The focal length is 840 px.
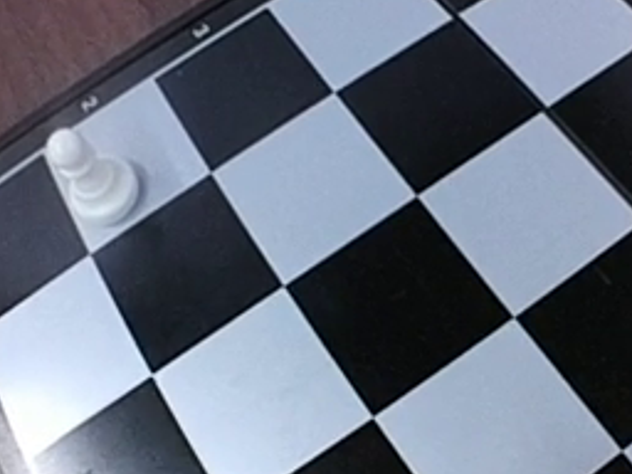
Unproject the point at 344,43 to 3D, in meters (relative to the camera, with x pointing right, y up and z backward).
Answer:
(0.006, 0.043, -0.184)

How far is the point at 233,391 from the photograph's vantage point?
0.514 ft

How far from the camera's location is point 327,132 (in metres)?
0.175

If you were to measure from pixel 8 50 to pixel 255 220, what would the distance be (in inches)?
4.33

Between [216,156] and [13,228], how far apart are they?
5.0 cm

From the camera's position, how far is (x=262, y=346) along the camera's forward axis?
159 mm

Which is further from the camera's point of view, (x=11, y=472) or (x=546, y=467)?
(x=11, y=472)

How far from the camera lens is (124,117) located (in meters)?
0.189

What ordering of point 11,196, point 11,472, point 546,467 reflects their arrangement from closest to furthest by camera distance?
point 546,467 < point 11,472 < point 11,196

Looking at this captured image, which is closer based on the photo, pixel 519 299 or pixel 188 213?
pixel 519 299

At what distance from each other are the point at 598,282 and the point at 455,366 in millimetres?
31

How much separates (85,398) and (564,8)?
13.1cm

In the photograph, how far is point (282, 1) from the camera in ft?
0.632

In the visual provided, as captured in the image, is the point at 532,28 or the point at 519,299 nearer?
the point at 519,299

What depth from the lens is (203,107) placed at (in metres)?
0.185

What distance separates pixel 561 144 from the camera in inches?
6.37

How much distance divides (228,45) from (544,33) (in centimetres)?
7.2

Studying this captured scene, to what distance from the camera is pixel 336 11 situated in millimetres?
188

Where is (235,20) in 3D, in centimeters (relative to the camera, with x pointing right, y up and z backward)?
(-2.0, 5.0, -19.3)

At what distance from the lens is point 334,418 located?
150 millimetres

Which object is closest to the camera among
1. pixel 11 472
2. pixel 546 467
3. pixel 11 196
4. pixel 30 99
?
pixel 546 467

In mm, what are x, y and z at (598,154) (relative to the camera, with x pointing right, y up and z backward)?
(56, 16, -159)
